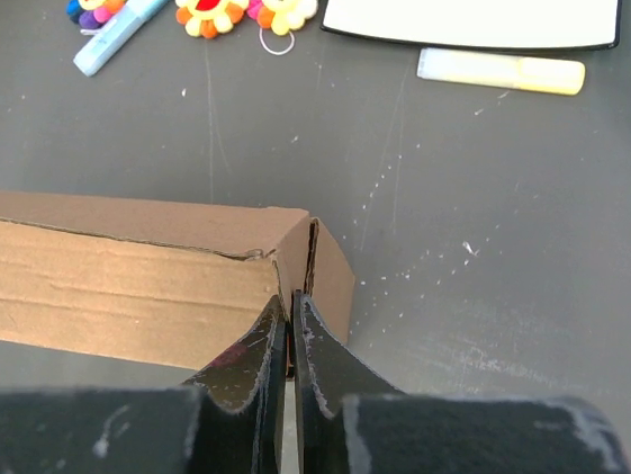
1. Please compute the straight-line distance between the spot at x=45, y=128 and the spot at x=325, y=180. In cm, please. Tell me briefly.
Just about 27.3 cm.
2. In this picture, how far from the camera is the spot at x=278, y=185 in cm? Tell me briefly.
About 35.7 cm.
3. what depth is the spot at x=375, y=269 at
In cm, please. Answer in a sentence.
Its depth is about 33.3 cm.
4. How far is the spot at x=548, y=194 from me, looking through this camera in cm? Tell me briefly.
32.2 cm or so.
5. Checking: how far is the spot at x=359, y=157 from my camera right now in cm? Answer in a sentence.
Its depth is about 35.0 cm.
6. The spot at x=45, y=128 and the spot at x=325, y=180: which is further from the camera? Answer in a sentence.
The more distant is the spot at x=45, y=128.
7. Please tell me the depth of the spot at x=508, y=258 as seen from the camera. In cm, please. Answer in a sentence.
It's roughly 31.9 cm from the lens.
